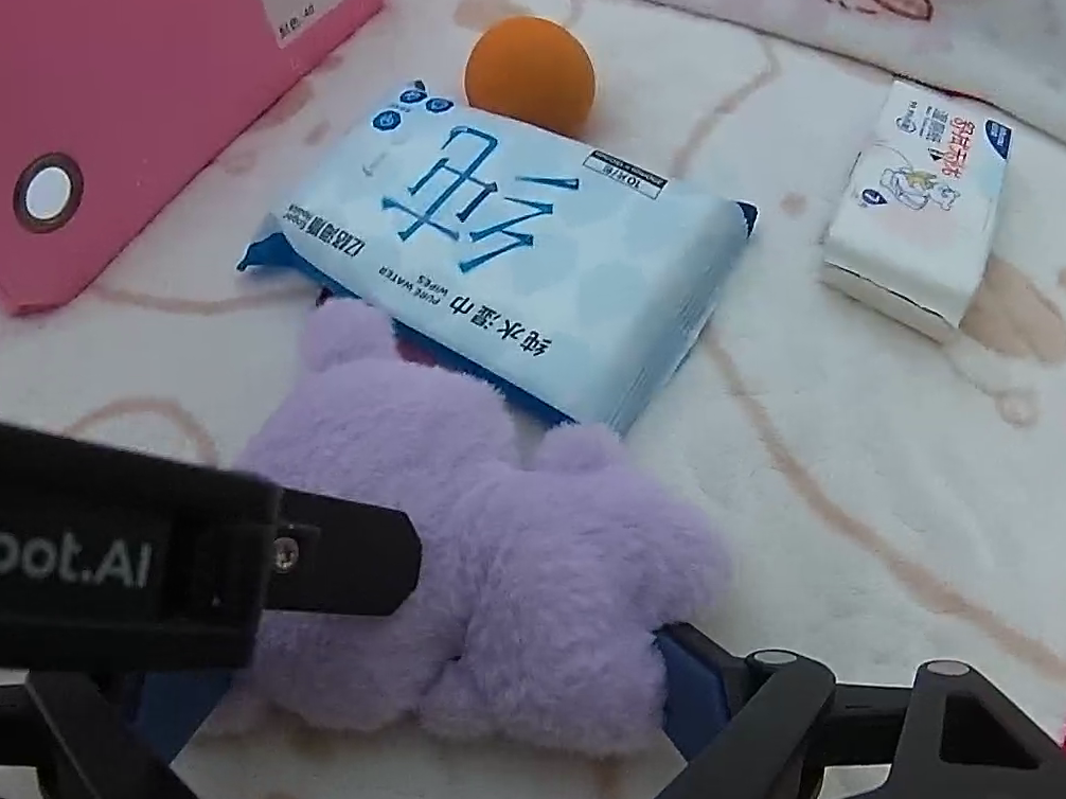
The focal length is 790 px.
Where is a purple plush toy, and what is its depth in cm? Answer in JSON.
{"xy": [554, 565], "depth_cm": 12.4}
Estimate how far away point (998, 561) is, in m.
0.14
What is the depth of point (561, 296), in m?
0.18
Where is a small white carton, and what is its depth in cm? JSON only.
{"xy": [908, 240], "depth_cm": 16.9}
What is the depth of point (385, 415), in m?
0.14
